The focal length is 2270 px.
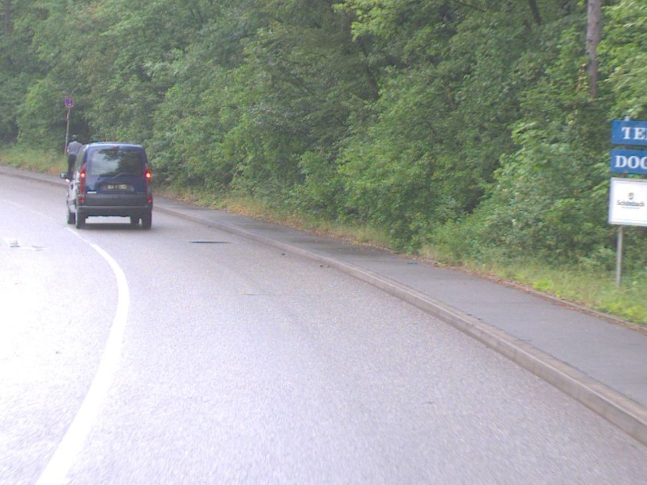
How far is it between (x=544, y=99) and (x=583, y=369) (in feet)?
54.3

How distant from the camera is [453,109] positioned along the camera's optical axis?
120ft

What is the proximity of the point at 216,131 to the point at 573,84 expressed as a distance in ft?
92.7

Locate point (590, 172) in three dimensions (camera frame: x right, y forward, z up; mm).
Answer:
(3463, 29375, 897)

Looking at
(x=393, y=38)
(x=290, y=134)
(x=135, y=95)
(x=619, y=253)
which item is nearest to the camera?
(x=619, y=253)

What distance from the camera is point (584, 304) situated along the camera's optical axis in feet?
78.4

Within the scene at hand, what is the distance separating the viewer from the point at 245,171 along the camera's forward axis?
5820cm

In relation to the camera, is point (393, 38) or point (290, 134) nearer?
point (393, 38)

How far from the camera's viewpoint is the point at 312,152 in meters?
50.1

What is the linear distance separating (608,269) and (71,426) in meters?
14.7

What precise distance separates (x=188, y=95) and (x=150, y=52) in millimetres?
9284

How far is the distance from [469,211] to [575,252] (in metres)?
5.77

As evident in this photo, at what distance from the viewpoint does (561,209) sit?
2990 cm

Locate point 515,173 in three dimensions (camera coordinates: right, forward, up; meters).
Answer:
(2.67, 31.62, 0.95)

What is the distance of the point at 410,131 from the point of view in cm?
3713

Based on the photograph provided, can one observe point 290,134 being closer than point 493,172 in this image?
No

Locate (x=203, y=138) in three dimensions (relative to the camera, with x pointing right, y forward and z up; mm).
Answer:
(-3134, 59307, 2692)

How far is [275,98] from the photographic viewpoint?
5200 centimetres

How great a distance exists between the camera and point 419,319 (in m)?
23.4

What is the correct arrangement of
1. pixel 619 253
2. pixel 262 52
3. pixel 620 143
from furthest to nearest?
1. pixel 262 52
2. pixel 620 143
3. pixel 619 253

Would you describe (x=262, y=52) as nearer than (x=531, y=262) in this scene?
No

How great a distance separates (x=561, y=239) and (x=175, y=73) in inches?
1328

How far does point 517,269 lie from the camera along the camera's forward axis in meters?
29.2
